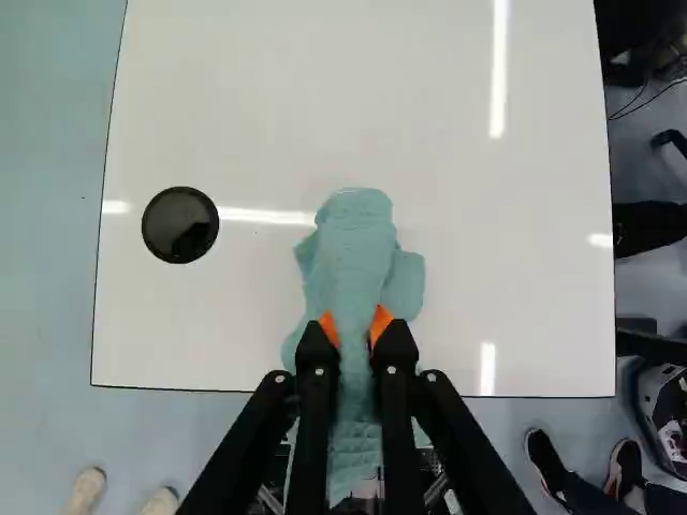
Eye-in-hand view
What's the camera's distance to the spot at pixel <174, 431> in cm?
Answer: 99.2cm.
How far is the green towel from me, looking through this camera in cm? Answer 'none' if you can't see it.
Answer: 15.0cm.
